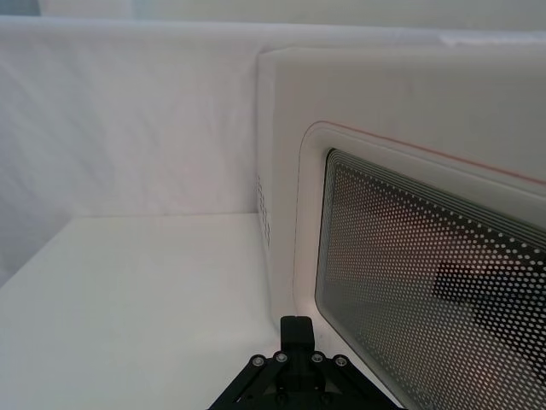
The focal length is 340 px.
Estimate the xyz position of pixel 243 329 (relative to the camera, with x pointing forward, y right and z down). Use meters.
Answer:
(0.345, -0.034, 0.127)

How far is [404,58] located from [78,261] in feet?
1.47

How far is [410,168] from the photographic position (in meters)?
0.16

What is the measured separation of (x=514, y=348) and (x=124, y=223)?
52.7cm

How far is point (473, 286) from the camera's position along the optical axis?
146 millimetres

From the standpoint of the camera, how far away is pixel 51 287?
0.39 metres

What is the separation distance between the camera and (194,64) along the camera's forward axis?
0.48 meters

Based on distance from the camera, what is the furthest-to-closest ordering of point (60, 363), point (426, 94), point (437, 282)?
point (60, 363) > point (437, 282) > point (426, 94)

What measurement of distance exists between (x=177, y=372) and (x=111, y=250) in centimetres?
23.7

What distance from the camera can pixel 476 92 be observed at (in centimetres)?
12.1

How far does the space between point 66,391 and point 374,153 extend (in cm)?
30.4

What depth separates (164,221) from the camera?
0.55m

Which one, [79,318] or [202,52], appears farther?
[202,52]

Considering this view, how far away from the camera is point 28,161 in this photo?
1.659ft

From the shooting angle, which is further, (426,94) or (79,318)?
(79,318)

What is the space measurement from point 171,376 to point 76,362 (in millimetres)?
89

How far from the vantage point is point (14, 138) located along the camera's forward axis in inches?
19.31

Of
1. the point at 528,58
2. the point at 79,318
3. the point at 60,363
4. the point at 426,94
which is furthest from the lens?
the point at 79,318

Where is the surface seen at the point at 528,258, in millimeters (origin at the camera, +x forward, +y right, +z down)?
(122, 92, 19)

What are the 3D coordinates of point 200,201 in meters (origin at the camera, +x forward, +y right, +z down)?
(0.572, -0.129, -0.007)

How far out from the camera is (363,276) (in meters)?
0.22

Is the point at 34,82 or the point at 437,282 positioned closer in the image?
the point at 437,282

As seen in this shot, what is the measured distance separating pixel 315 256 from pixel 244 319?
0.420 ft
